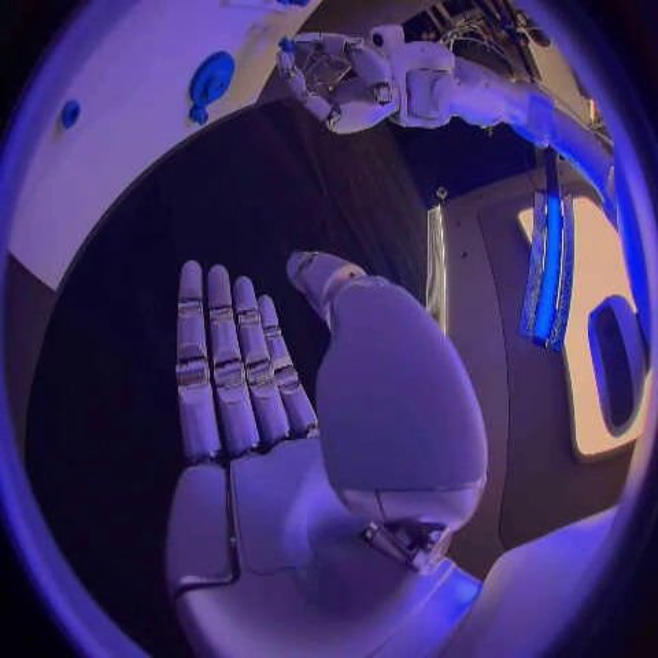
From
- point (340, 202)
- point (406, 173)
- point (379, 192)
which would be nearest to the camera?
point (340, 202)

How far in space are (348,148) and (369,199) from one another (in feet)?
0.943

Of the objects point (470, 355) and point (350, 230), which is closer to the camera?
point (350, 230)

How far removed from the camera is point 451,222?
1973mm

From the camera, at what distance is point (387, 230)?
1234 mm

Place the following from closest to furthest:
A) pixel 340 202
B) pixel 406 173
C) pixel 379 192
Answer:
pixel 340 202 → pixel 379 192 → pixel 406 173

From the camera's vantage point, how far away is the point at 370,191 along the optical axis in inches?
42.27

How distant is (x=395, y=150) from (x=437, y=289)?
4.312 feet

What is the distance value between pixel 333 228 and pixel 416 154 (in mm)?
2075

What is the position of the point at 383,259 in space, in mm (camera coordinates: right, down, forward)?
(387, -367, 1180)

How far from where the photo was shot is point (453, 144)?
1522 mm

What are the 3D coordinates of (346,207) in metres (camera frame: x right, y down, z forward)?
(0.105, -0.491, 0.867)

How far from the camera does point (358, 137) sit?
3.231 feet

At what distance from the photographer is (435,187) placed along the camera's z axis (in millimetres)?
2047

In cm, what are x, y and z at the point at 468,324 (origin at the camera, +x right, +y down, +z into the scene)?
(137.4, -2.8, 147.8)

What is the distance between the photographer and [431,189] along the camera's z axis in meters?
2.101

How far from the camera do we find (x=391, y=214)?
1297mm

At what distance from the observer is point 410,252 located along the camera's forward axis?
1603mm

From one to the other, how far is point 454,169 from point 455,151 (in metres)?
0.207

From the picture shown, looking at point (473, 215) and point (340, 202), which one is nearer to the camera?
point (340, 202)

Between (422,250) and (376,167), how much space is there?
3.736 ft

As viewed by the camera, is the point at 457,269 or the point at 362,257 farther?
the point at 457,269

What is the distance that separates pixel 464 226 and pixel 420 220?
58.5cm
